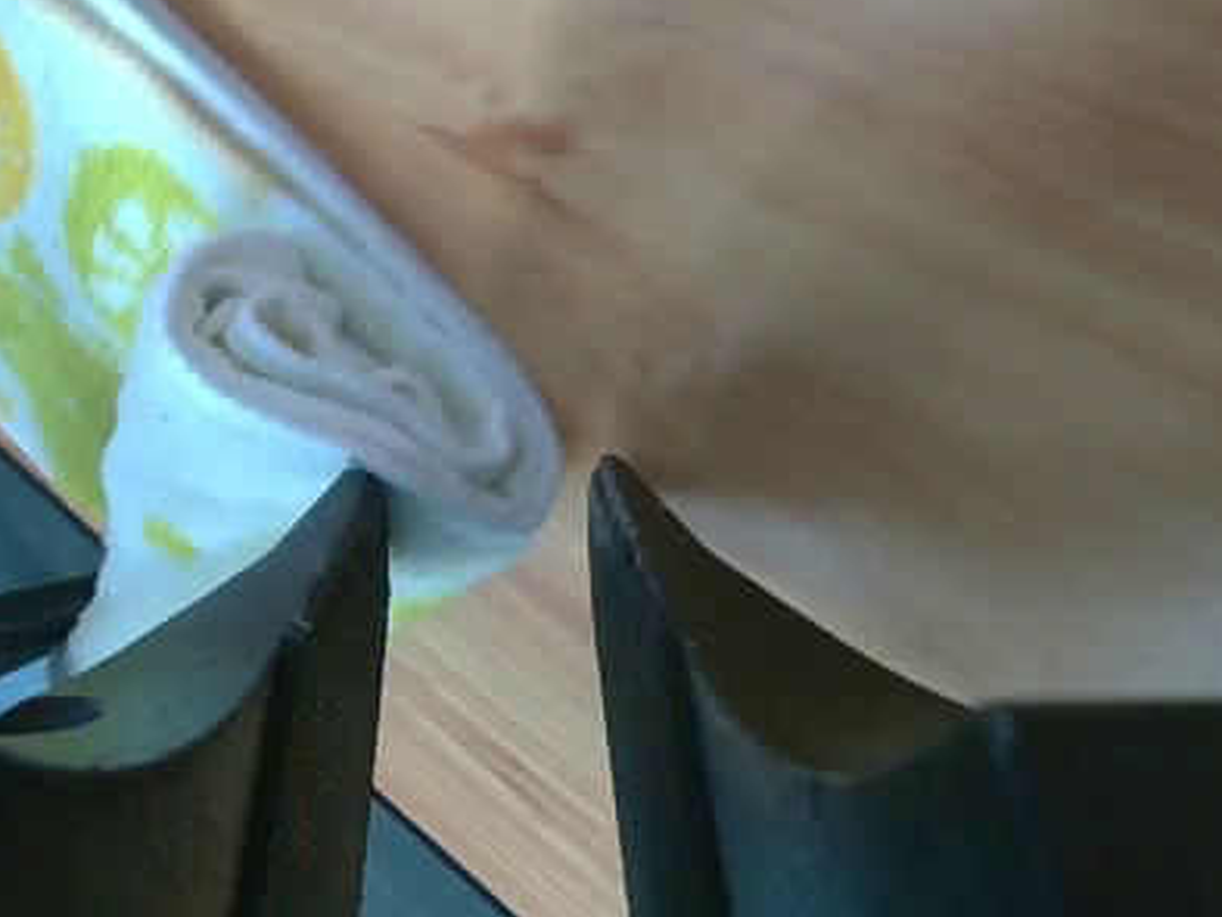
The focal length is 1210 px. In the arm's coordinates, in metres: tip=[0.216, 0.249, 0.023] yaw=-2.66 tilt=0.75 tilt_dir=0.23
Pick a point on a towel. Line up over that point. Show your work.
Towel: pixel (365, 393)
Spot straight below the gripper: (493, 482)
Error right in the image: about -0.015 m
Error up in the image: about 0.010 m
Image right, in the arm's axes = (cos(yaw), sin(yaw)) = (cos(-2.66), sin(-2.66)) = (-0.886, -0.463)
Image up, in the arm's axes = (-sin(yaw), cos(yaw)) = (0.463, -0.886)
Move = error right * image right + error up * image up = -0.015 * (-0.886, -0.463) + 0.010 * (0.463, -0.886) = (0.018, -0.002) m
Target = tip + move = (0.216, 0.249) + (0.018, -0.002) = (0.234, 0.247) m
Distance to move = sqrt(0.018^2 + (-0.002)^2) = 0.018 m
Already lined up (within 0.02 m)? 0.018 < 0.02, so yes
